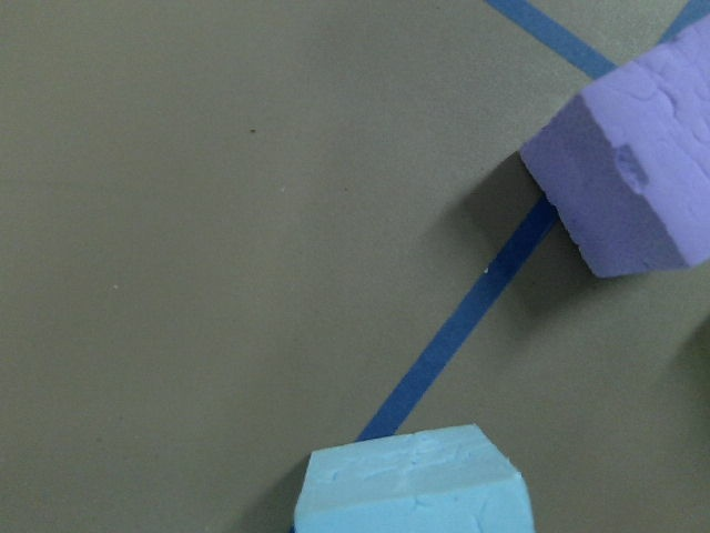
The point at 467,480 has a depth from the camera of 5.3 inches.
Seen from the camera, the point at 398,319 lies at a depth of 7.8 inches.
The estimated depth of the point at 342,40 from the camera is 8.1 inches.
